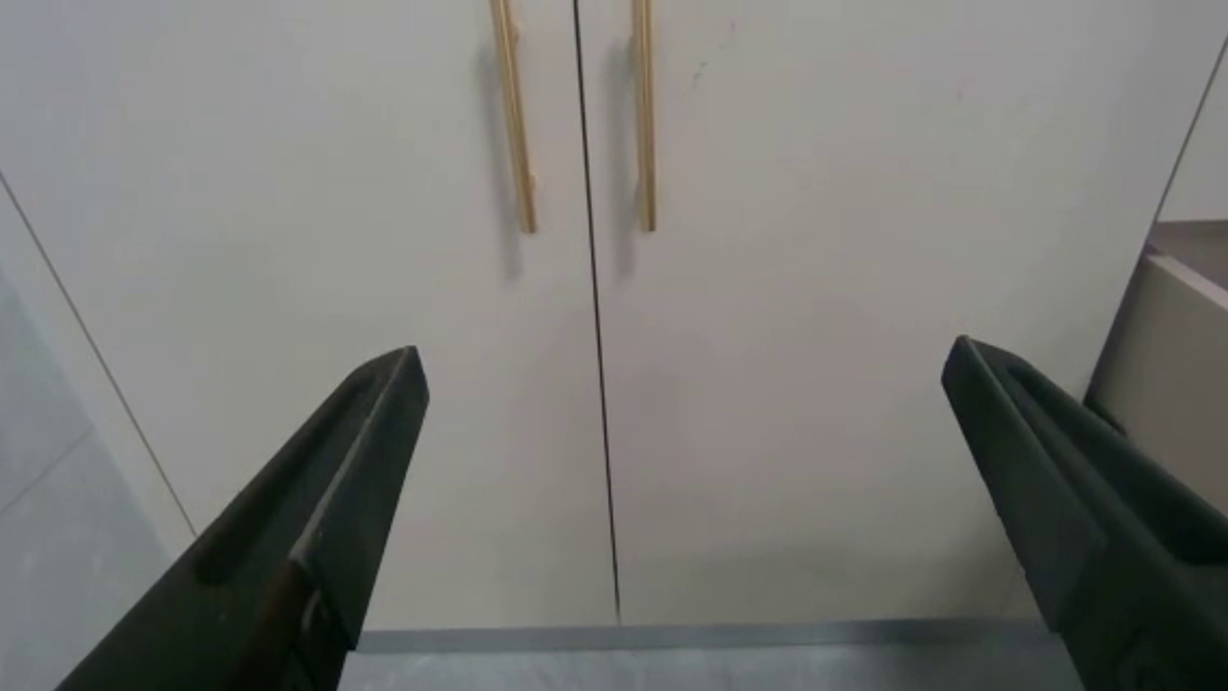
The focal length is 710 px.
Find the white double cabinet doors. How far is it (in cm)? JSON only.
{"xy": [812, 322], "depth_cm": 51.2}
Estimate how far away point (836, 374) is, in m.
0.538
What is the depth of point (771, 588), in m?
0.679
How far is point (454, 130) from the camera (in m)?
0.433
